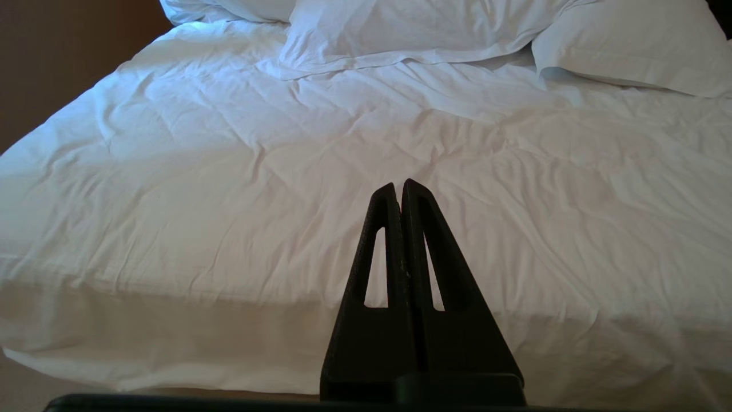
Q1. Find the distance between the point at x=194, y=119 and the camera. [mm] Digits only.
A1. 752

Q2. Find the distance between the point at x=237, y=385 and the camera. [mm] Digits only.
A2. 615

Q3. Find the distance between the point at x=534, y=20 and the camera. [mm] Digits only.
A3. 871

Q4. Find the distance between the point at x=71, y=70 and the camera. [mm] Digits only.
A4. 1661

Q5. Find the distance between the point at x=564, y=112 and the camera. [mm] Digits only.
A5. 747

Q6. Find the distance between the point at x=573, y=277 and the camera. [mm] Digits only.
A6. 473

